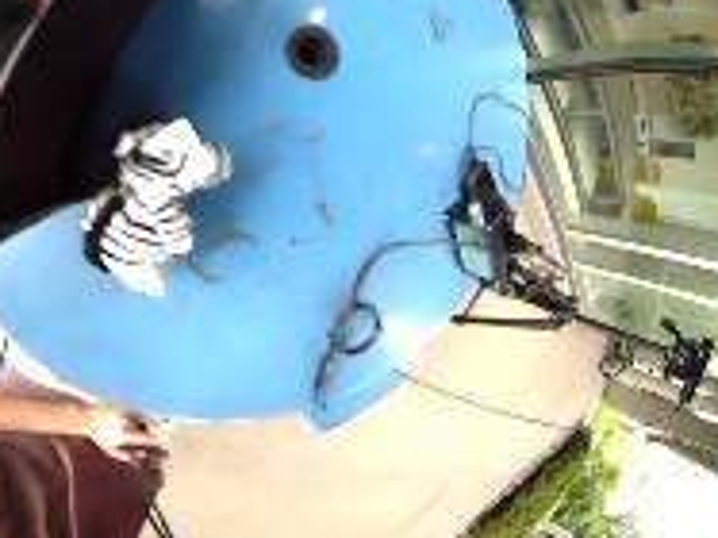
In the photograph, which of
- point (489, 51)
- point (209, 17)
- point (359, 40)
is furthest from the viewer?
point (489, 51)

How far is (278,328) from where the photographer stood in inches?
15.14

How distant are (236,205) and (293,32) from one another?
0.223 m

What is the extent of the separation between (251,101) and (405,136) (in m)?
0.224

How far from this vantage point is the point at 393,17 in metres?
0.319

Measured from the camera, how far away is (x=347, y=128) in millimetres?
345

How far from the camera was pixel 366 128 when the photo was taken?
0.358 metres

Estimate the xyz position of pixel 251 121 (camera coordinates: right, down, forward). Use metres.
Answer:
(-0.121, -0.164, 0.284)

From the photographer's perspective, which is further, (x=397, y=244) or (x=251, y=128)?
(x=397, y=244)

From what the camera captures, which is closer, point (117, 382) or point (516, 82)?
point (117, 382)

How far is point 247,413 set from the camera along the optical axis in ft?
1.315

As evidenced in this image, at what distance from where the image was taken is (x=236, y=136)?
281mm

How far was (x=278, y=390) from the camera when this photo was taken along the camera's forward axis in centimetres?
41.6

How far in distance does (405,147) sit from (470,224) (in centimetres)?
16.3

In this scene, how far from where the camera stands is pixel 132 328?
0.284m

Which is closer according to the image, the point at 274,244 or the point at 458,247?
the point at 274,244

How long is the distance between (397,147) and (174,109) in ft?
0.972

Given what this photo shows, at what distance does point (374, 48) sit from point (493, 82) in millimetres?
273

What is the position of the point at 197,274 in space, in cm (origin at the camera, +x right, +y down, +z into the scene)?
(-18.6, 1.2, 31.0)

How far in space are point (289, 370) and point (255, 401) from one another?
7.1 centimetres

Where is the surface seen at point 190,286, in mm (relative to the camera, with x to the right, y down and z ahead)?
(-196, 26, 308)

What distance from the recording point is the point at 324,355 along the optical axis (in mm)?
436

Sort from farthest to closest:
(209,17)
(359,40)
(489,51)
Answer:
1. (489,51)
2. (359,40)
3. (209,17)
